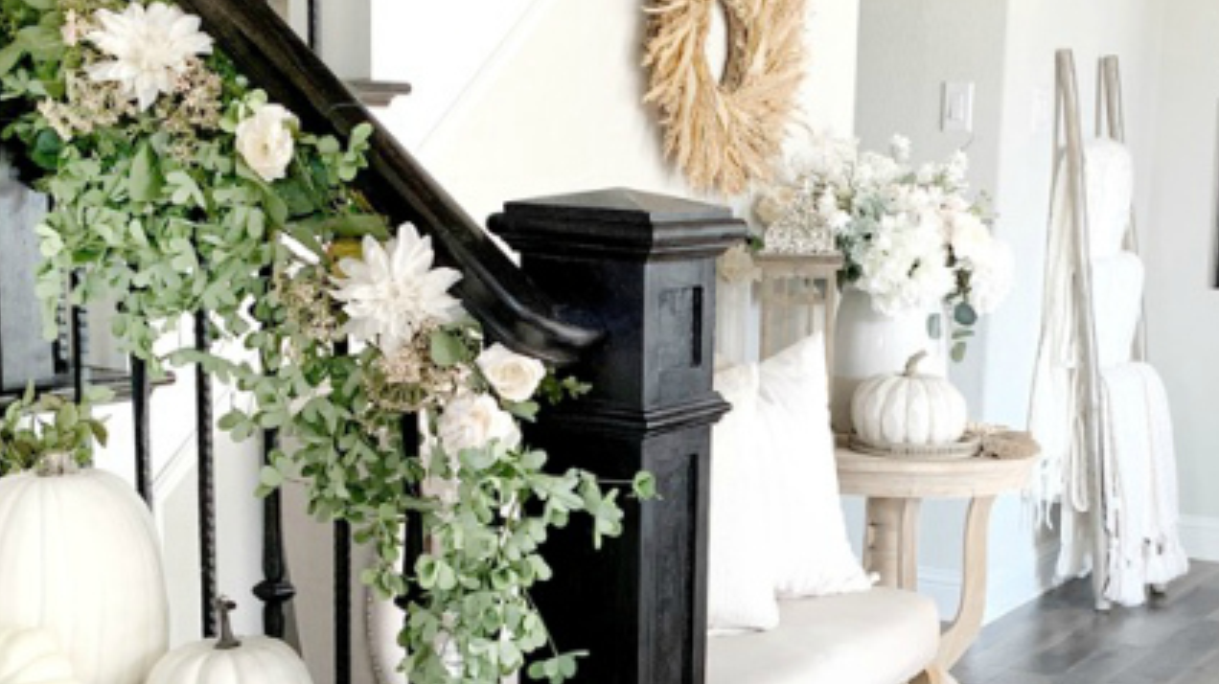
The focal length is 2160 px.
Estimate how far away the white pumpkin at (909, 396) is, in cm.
434.0
